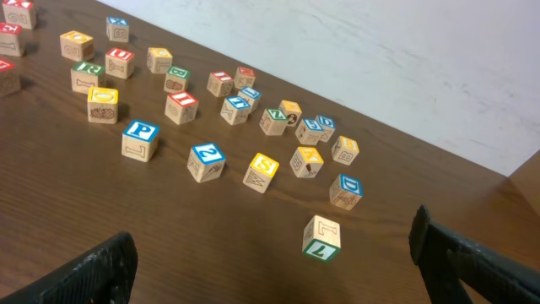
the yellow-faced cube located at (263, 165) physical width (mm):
30
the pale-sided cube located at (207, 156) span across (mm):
45
